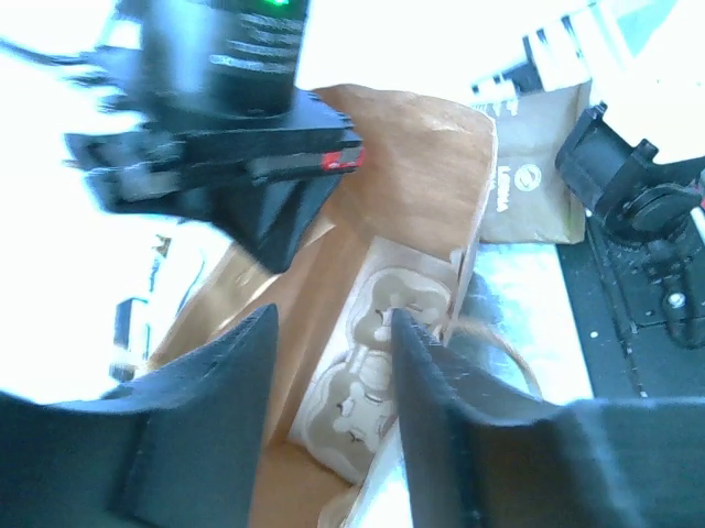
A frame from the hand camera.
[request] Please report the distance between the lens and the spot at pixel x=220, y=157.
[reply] 13.3 centimeters
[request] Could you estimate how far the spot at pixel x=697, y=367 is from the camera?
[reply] 34.2 centimeters
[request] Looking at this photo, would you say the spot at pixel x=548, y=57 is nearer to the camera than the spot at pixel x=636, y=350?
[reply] no
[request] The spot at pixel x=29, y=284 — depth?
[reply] 66.2 centimeters
